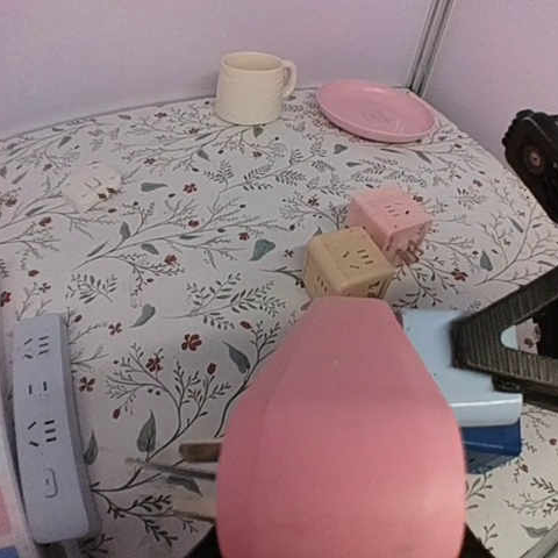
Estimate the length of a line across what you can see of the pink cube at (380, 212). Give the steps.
Actual size ≈ 8.0 cm
Endpoints: (358, 194), (420, 245)
Apparent size = √((420 - 358)² + (245 - 194)²) = 80 px
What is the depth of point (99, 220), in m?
0.366
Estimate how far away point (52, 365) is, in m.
0.233
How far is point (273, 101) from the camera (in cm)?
52.4
